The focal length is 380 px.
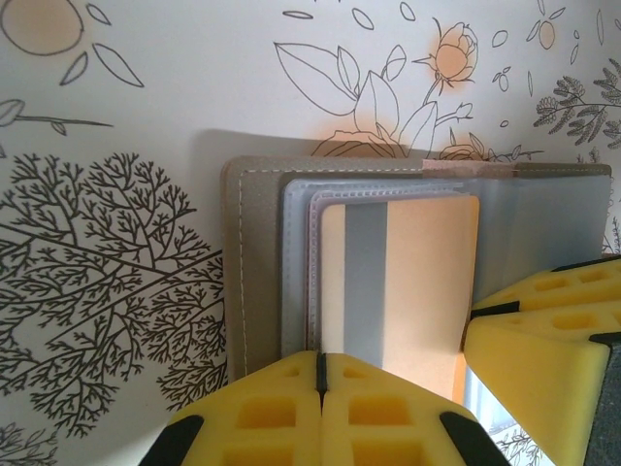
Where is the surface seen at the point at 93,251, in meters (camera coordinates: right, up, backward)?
(-0.045, -0.004, -0.077)

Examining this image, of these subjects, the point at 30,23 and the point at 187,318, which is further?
the point at 187,318

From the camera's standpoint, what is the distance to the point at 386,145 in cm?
10.8

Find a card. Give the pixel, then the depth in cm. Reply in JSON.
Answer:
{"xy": [398, 282], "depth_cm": 10.3}

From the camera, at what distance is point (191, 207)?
3.35 inches

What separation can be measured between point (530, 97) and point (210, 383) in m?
0.141

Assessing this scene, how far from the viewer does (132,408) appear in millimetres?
85

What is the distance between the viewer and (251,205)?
8.5 centimetres

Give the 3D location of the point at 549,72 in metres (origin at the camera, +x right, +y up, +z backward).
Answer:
(0.087, 0.059, -0.138)

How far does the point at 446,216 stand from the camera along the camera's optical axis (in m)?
0.108

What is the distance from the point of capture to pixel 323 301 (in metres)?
0.093

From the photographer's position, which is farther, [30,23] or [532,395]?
[532,395]

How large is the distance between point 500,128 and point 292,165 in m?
0.082

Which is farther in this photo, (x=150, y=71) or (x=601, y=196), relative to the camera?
(x=601, y=196)

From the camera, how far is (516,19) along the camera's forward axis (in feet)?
0.412

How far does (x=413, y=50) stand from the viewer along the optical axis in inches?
4.23

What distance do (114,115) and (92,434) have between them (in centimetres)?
6.9

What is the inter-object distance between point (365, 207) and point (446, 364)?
0.198ft
